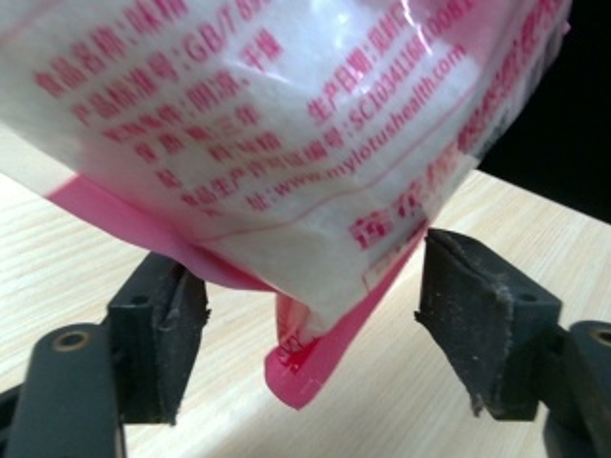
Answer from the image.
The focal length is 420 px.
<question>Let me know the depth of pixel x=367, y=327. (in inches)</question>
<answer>7.6 inches</answer>
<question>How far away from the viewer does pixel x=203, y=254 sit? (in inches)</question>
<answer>2.8 inches</answer>
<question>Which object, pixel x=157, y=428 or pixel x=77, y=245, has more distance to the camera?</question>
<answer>pixel x=77, y=245</answer>
